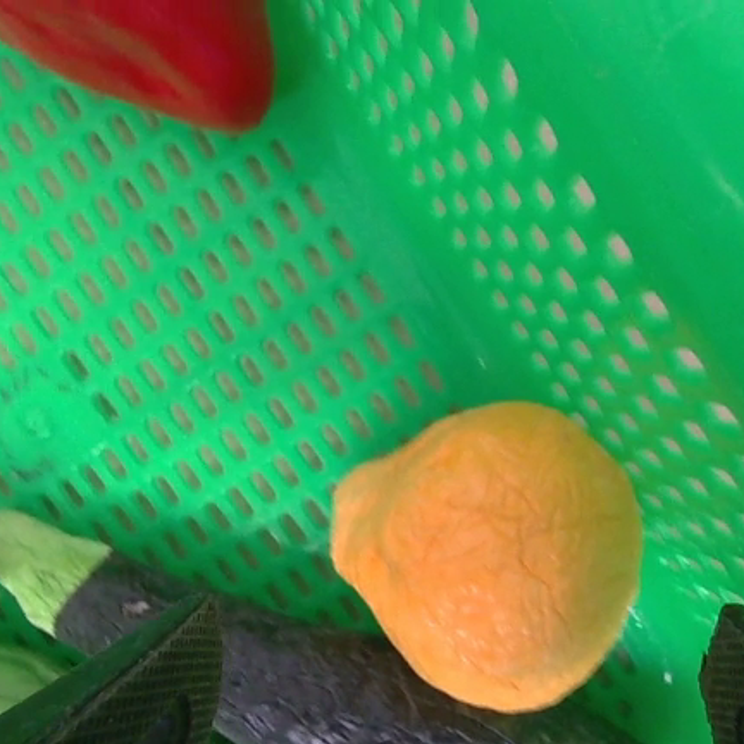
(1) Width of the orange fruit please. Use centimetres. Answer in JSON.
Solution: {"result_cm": 4.9}
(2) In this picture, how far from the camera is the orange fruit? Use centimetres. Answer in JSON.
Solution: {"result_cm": 10.2}
